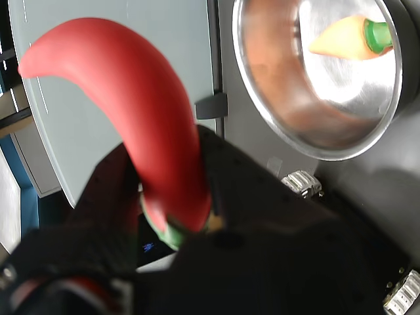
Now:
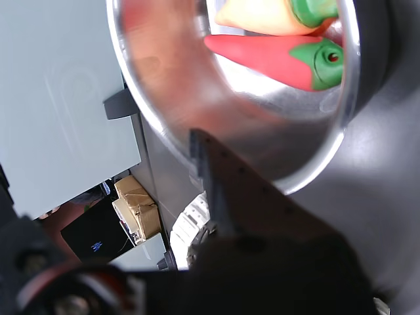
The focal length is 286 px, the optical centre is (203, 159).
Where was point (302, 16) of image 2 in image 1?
[372, 46]
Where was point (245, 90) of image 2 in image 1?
[327, 97]
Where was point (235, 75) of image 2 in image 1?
[320, 86]
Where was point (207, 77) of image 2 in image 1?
[300, 86]
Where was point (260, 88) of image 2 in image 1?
[339, 97]
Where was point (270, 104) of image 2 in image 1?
[345, 108]
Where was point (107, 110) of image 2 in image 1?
[197, 111]
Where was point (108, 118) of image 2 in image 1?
[197, 118]
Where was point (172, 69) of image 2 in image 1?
[276, 76]
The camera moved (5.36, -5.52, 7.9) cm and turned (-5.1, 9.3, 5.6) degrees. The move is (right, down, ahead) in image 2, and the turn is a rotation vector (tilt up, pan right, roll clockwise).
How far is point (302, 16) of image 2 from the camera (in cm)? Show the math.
In image 1: (372, 46)
Lens distortion: too large to triangulate
Depth by eye: about 14.2 cm
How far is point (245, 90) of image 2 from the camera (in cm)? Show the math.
In image 1: (327, 97)
Lens distortion: too large to triangulate
Depth by eye: about 25.5 cm
